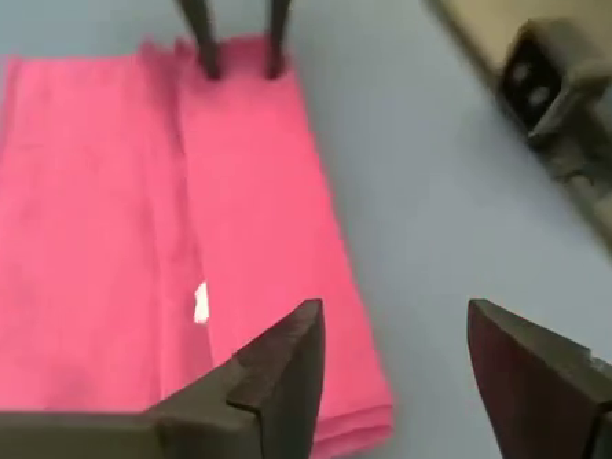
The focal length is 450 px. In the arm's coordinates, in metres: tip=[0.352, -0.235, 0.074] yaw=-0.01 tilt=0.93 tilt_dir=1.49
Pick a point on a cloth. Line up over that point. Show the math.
Cloth: at (157, 193)
Spot straight below the gripper: (369, 394)
Gap right in the image ≈ -0.102 m
Gap up in the image ≈ 0.100 m
Image right, in the arm's axes = (cos(yaw), sin(yaw)) = (cos(-0.01), sin(-0.01)) = (1.000, -0.010)
Image up, in the arm's axes = (-sin(yaw), cos(yaw)) = (0.010, 1.000)
Move = gap right · image right + gap up · image up = -0.102 · (1.000, -0.010) + 0.100 · (0.010, 1.000) = (-0.101, 0.101) m
Target = tip + move = (0.352, -0.235) + (-0.101, 0.101) = (0.251, -0.134) m
Length of the move = √((-0.101)² + 0.101²) = 0.143 m
Already lined up (within 0.02 m)? 0.143 ≥ 0.02, so no
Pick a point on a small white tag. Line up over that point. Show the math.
Small white tag: at (201, 312)
Spot straight below the gripper: (369, 394)
Gap right in the image ≈ -0.070 m
Gap up in the image ≈ 0.038 m
Image right, in the arm's axes = (cos(yaw), sin(yaw)) = (cos(-0.01), sin(-0.01)) = (1.000, -0.010)
Image up, in the arm's axes = (-sin(yaw), cos(yaw)) = (0.010, 1.000)
Move = gap right · image right + gap up · image up = -0.070 · (1.000, -0.010) + 0.038 · (0.010, 1.000) = (-0.070, 0.039) m
Target = tip + move = (0.352, -0.235) + (-0.070, 0.039) = (0.282, -0.196) m
Length of the move = √((-0.070)² + 0.039²) = 0.080 m
Already lined up (within 0.02 m)? 0.080 ≥ 0.02, so no
